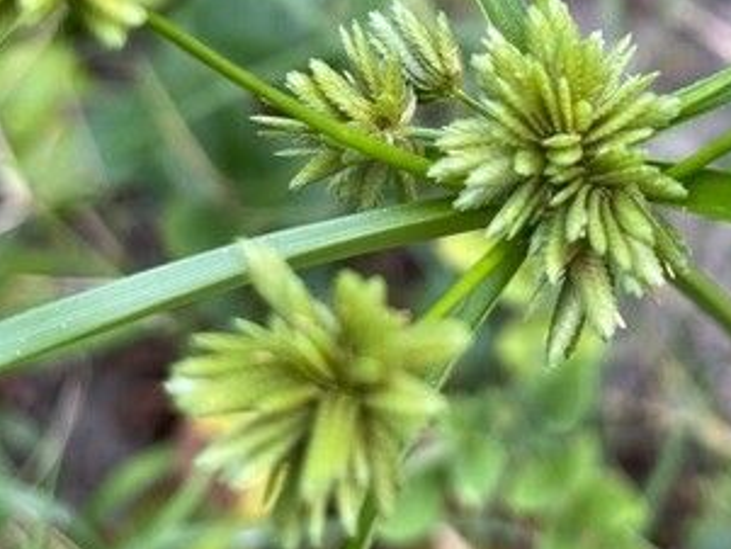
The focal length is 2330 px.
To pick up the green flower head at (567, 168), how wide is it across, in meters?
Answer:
0.018
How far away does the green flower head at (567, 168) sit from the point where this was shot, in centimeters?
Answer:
18.7
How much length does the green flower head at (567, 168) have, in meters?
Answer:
0.027
